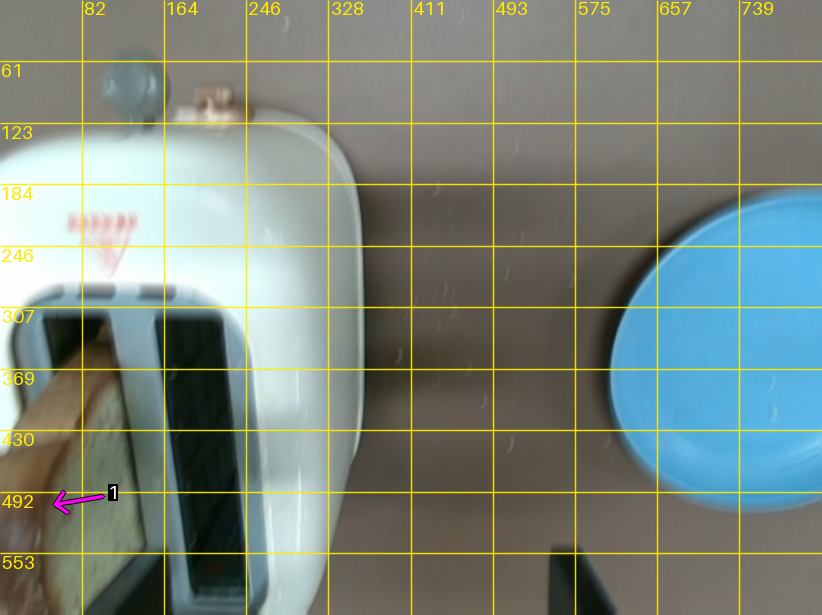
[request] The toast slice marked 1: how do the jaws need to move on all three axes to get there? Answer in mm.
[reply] 96 millimetres to the left, 3 millimetres up, 31 millimetres forward
